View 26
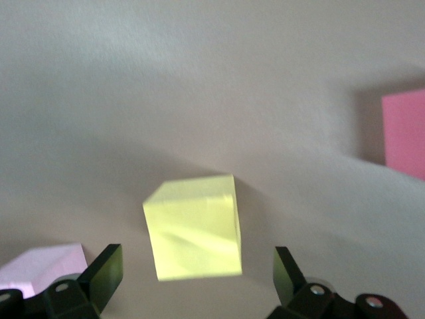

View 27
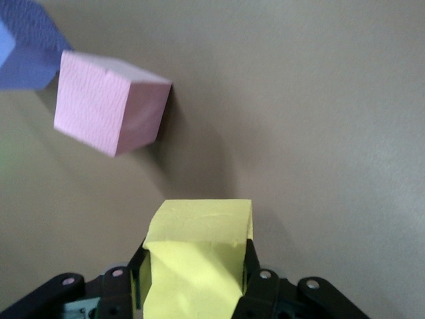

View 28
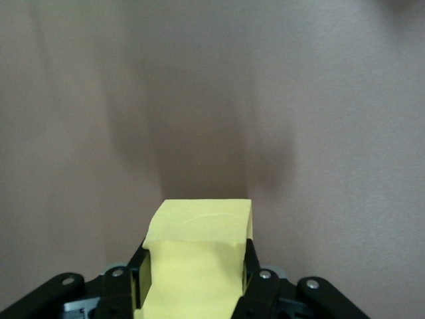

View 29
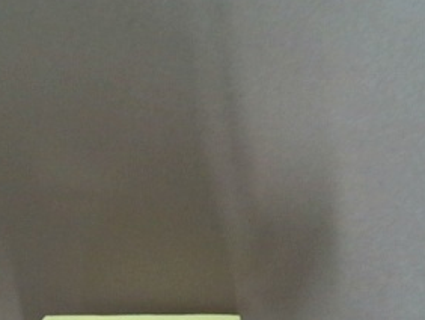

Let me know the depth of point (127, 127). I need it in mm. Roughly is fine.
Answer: 184 mm
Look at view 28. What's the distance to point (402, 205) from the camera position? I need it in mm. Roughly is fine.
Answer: 170 mm
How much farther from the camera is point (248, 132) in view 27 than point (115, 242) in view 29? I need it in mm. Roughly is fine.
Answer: 37 mm
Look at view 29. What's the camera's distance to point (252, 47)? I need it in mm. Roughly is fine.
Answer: 176 mm
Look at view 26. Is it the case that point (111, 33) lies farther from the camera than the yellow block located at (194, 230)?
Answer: Yes
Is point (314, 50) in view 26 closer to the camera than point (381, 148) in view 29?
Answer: No
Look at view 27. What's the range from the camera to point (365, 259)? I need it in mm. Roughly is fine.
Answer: 226 mm
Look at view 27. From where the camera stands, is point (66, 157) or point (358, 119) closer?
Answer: Point (358, 119)
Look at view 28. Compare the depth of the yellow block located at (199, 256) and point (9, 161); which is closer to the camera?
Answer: The yellow block located at (199, 256)
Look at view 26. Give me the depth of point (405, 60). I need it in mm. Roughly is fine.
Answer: 198 mm
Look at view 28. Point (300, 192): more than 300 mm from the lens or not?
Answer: No
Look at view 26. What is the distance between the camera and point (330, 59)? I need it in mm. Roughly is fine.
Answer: 204 mm
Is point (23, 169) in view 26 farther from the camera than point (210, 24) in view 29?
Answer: Yes
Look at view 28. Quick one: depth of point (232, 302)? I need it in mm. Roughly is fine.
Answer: 135 mm
